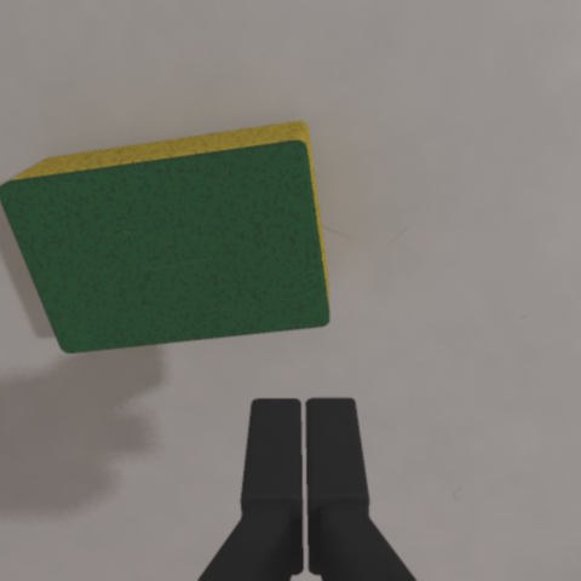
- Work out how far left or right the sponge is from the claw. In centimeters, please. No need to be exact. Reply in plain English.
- Lining my fingers up with the sponge takes a sideways move of 4 cm left.
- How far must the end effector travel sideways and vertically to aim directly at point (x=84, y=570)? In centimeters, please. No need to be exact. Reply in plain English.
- Depth aside, aligning with point (x=84, y=570) needs a move of 11 cm left and 17 cm down.
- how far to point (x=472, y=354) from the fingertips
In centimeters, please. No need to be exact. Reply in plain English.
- Distance from the fingertips to point (x=472, y=354): 11 cm.
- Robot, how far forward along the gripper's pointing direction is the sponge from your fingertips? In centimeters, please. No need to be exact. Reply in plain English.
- Looking down the gripper's axis, the fingertips are behind the sponge by 5 cm.
